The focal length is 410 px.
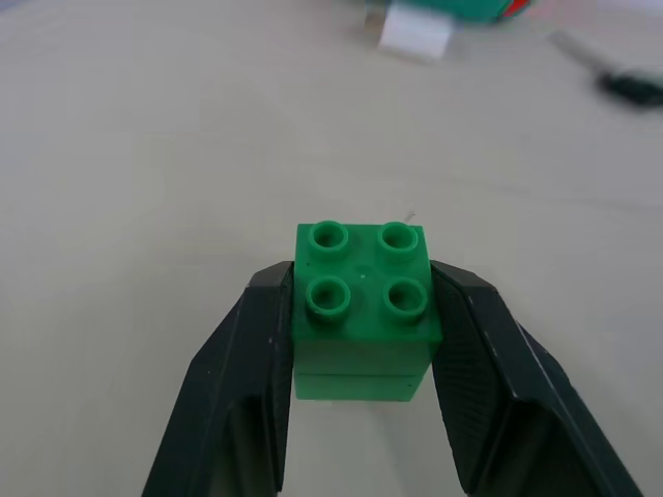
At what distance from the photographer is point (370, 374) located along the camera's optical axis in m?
0.094

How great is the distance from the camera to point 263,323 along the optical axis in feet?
0.223

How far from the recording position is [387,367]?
90 millimetres

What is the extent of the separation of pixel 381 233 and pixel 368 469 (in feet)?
0.167

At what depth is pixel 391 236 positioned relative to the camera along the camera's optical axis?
95mm

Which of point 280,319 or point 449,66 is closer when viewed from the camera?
point 280,319

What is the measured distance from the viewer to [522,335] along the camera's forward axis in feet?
0.215

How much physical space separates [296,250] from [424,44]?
0.883 ft

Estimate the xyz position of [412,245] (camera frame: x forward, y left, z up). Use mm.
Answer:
(90, -18, 1)

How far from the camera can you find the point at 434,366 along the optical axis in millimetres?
86

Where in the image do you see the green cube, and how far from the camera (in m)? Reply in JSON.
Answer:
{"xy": [363, 301], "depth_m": 0.086}

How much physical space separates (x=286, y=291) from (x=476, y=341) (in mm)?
36

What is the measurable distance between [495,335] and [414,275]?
0.027 meters

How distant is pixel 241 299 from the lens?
73mm

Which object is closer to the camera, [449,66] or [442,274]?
[442,274]

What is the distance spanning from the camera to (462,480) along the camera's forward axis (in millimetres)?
70

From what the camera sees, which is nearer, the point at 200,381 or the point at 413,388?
the point at 200,381

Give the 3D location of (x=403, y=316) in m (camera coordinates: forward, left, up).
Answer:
(0.080, -0.014, -0.013)
